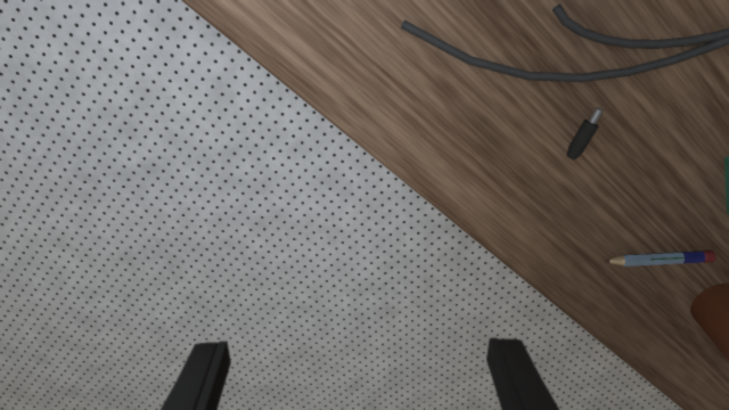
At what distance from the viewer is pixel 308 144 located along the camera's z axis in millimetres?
1062

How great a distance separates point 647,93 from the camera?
0.34 metres

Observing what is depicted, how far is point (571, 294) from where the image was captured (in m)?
0.44

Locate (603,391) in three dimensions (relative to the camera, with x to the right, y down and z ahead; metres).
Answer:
(0.701, 0.547, 1.466)

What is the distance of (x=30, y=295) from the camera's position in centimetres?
127.3

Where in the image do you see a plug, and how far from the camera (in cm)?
(583, 134), 34.9 cm

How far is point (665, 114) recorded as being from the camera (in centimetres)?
35.2

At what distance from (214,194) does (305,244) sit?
0.24 m

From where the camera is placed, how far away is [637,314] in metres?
0.45

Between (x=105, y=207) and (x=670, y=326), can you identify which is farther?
(x=105, y=207)

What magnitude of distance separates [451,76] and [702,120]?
0.601 feet

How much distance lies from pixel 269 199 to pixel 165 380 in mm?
699

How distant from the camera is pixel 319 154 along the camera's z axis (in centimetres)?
107.5

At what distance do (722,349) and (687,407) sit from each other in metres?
0.15

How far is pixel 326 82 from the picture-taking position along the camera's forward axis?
34.0 cm

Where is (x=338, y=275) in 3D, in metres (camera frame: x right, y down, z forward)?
(-0.064, 0.174, 1.243)

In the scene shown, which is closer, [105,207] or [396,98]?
[396,98]

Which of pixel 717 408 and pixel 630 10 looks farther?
pixel 717 408

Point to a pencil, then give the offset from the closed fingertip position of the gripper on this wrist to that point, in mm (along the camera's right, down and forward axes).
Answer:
(664, 259), offset (245, 5, 271)
